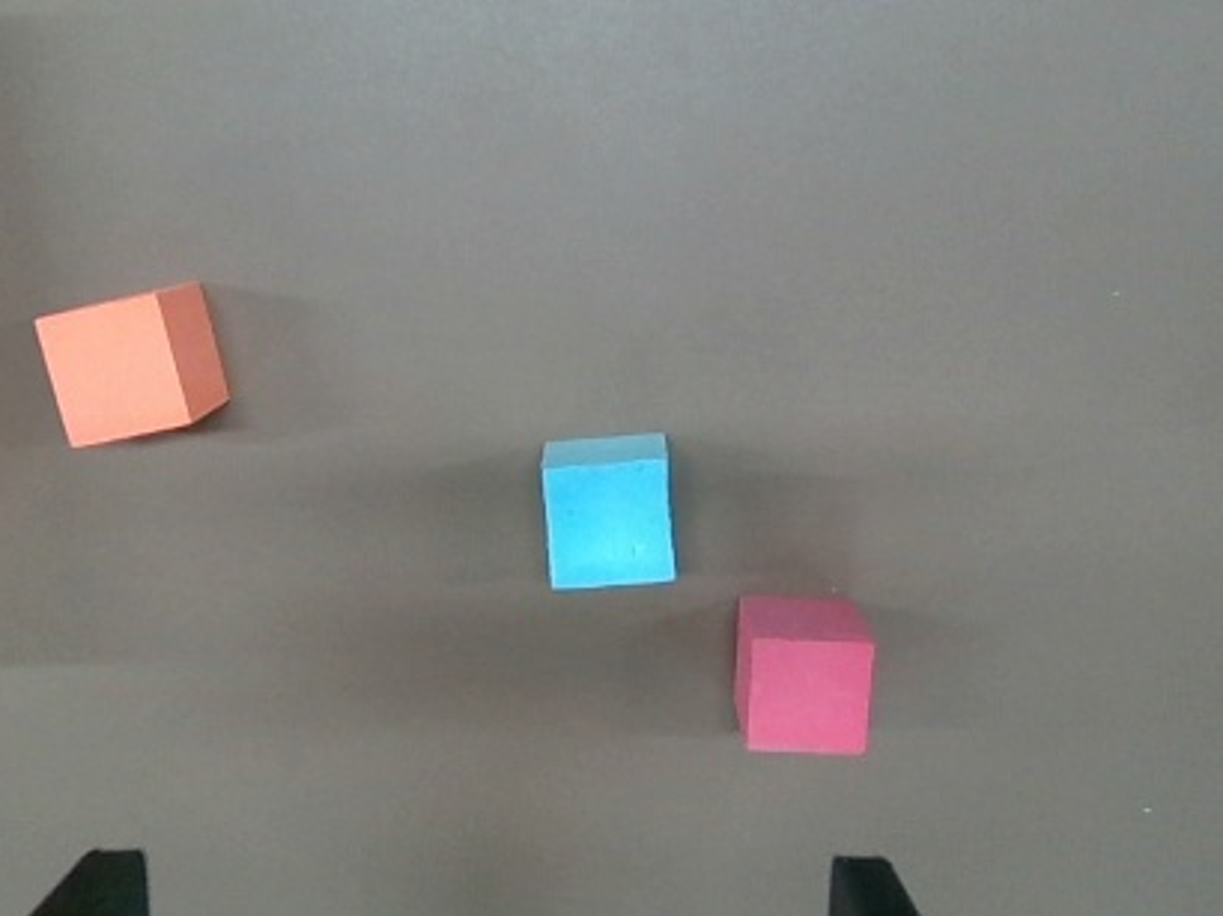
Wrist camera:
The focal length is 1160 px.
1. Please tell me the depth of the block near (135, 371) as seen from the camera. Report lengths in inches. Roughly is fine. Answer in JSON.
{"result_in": 21}
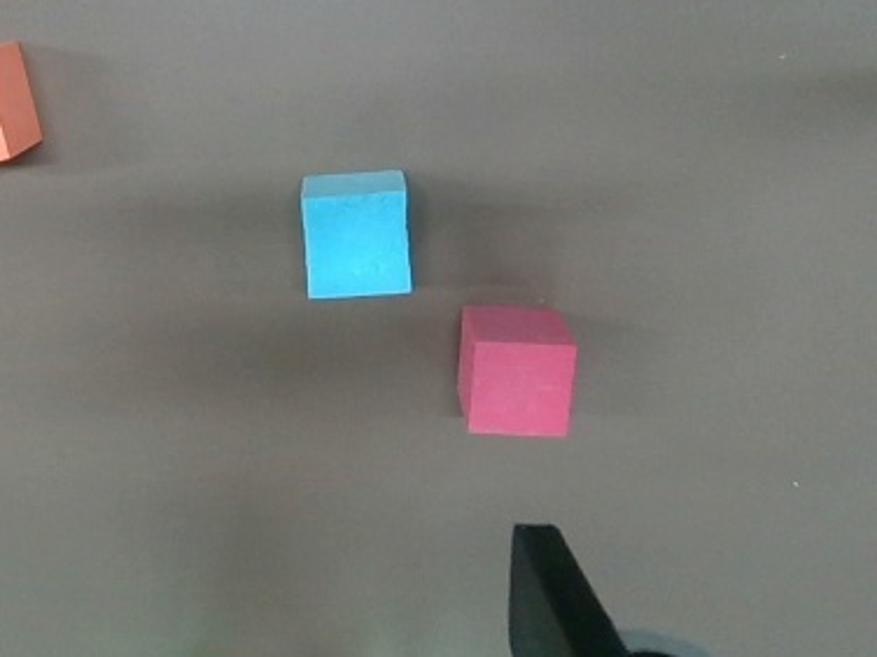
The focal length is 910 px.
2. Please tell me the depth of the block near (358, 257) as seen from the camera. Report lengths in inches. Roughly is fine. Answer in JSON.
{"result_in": 20}
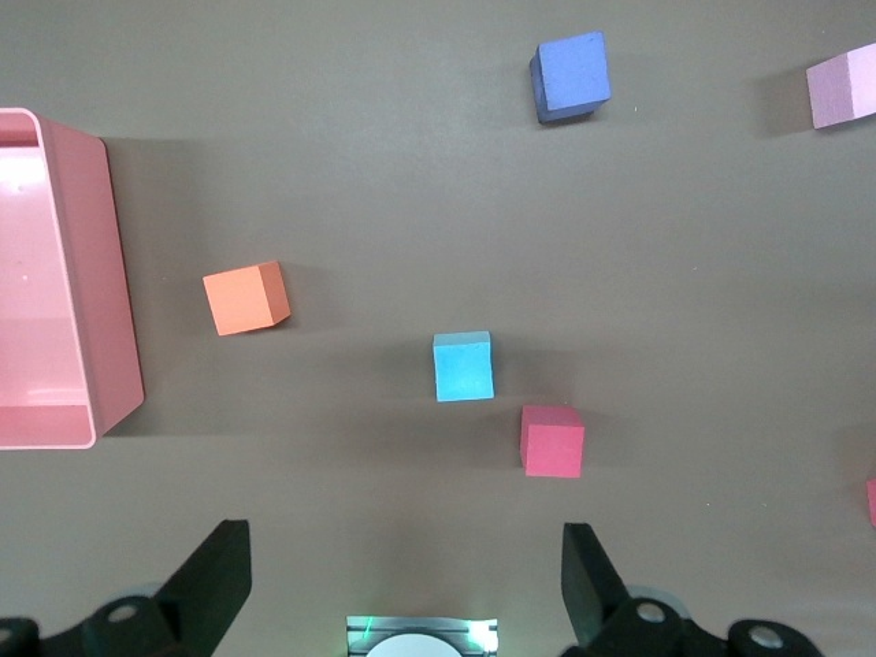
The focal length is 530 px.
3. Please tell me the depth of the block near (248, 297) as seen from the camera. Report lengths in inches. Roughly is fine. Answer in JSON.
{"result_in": 21}
